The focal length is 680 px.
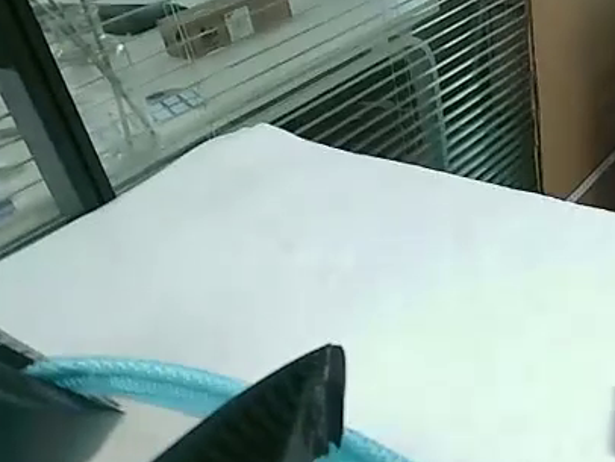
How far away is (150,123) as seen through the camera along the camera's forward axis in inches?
30.29

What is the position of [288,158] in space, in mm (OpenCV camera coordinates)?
(-19, -74, 704)

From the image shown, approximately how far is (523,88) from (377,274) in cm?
80.0

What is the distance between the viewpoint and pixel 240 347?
1.544 feet

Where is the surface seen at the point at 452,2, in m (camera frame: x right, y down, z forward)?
(0.222, -0.351, 1.049)

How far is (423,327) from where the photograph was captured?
0.44 m

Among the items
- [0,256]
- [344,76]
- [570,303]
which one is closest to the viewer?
[570,303]

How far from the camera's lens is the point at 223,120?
828 mm

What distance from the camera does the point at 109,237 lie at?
0.65 m

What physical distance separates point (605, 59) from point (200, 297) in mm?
1132

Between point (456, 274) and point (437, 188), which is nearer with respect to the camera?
point (456, 274)

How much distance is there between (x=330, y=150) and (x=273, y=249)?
0.551 feet

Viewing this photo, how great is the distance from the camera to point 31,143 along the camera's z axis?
699 mm

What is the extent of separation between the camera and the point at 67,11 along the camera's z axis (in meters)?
0.69

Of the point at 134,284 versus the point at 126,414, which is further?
the point at 134,284

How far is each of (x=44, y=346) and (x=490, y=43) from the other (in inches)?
33.92

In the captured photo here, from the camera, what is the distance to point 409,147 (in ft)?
3.54

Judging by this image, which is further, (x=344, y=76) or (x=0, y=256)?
(x=344, y=76)

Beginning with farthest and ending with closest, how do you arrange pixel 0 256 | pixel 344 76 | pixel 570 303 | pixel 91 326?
pixel 344 76, pixel 0 256, pixel 91 326, pixel 570 303

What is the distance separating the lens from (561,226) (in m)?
0.50

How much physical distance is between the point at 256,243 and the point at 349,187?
105 mm

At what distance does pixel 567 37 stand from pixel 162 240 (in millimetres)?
912

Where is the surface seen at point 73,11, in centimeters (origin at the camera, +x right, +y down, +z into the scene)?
(-21.8, -20.6, 69.1)
